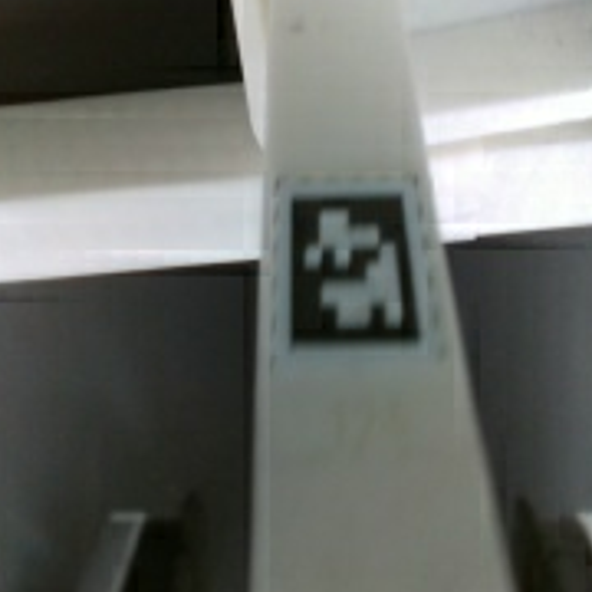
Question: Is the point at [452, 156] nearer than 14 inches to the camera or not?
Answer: yes

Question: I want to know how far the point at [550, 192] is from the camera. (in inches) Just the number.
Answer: 6.2

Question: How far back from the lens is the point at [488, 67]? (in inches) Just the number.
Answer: 6.0

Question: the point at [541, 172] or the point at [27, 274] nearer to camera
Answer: point at [541, 172]

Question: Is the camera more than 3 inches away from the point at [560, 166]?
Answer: yes

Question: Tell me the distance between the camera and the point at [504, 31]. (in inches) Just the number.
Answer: 6.2

